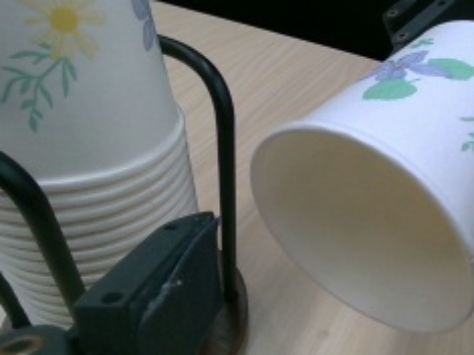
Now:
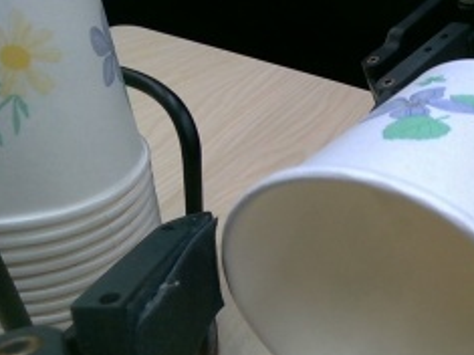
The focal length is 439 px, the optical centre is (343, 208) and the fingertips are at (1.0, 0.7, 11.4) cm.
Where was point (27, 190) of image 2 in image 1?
[75, 152]
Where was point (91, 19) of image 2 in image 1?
out of view
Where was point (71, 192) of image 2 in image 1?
[115, 155]
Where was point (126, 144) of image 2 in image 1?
[163, 110]
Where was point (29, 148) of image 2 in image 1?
[76, 110]
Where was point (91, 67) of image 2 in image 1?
[132, 31]
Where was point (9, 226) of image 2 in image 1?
[60, 187]
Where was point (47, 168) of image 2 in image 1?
[94, 130]
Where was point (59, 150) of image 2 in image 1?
[104, 113]
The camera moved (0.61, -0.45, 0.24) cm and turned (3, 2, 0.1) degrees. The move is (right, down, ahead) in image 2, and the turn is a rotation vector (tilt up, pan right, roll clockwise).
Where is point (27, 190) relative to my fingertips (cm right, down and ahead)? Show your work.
Same point in image 1: (75, 152)
Lens distortion: small
Without the rotation = (75, 152) rotated by (-3, -2, -0.1) degrees = (55, 175)
Disparity in x = 55 − 27 = 28 px
Pixels from centre = 55 − 343 = -288 px
Depth = (focal length × move right − pixels from centre × move ahead) / disparity = (439 × 0.61 − (-288) × 0.24) / 28 = (267.79 − (-69.12)) / 28 = 336.91 / 28 = 12.0 cm
Right of the camera = (x − centre x) × depth / focal length = (27 − 343) × 12.0 / 439 = -8.6 cm
Down from the camera = (y − centre y) × depth / focal length = (190 − 208) × 12.0 / 439 = -0.5 cm
From the fingertips = (right, down, depth) − fingertips = (-8.6, -0.5, 12.0) − (1.0, 0.7, 11.4) = (-9.6, -1.2, 0.6) cm
Between the fingers? no
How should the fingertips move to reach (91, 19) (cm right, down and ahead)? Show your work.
Same point in image 1: out of view, so can't triangulate
Depth by eye ≈ 11.7 cm
Right of the camera = (x − centre x) × depth / focal length = (91 − 343) × 11.7 / 439 = -6.7 cm
Down from the camera = (y − centre y) × depth / focal length = (19 − 208) × 11.7 / 439 = -5.0 cm
From the fingertips = (right, down, depth) − fingertips = (-6.7, -5.0, 11.7) − (1.0, 0.7, 11.4) = (-7.7, -5.7, 0.3) cm
Between the fingers? no
